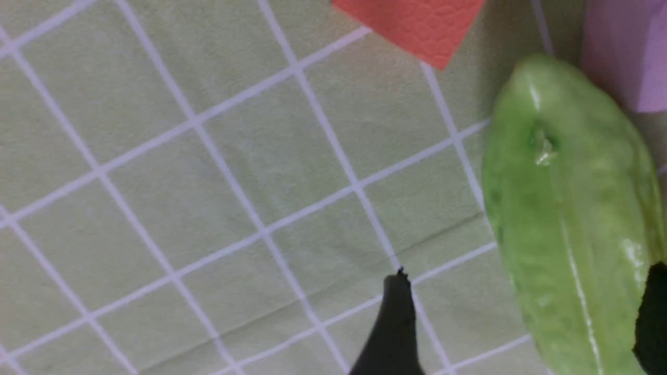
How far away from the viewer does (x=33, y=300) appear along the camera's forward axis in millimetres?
186

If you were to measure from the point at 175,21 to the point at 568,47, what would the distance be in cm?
13.6

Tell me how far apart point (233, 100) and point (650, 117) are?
0.154m

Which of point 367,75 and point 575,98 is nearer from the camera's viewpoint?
point 575,98

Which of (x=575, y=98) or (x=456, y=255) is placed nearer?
(x=575, y=98)

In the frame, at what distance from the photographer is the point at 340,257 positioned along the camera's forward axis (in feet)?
0.623

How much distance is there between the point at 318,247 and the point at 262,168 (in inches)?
1.52

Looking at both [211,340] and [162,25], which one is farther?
[211,340]

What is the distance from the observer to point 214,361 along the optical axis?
20.2 cm

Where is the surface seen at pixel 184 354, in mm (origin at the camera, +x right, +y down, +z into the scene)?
(-67, 67, 200)

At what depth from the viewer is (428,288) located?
0.198m

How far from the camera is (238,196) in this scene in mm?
178

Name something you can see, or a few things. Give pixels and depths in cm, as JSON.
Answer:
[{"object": "cucumber", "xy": [568, 228], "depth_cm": 14.4}]

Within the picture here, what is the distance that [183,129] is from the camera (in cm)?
16.9

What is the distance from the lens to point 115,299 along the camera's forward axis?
0.189 meters

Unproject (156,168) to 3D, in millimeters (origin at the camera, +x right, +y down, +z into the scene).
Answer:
(-68, -10, 172)

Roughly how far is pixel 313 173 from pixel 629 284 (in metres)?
0.111

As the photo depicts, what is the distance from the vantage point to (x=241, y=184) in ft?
0.580
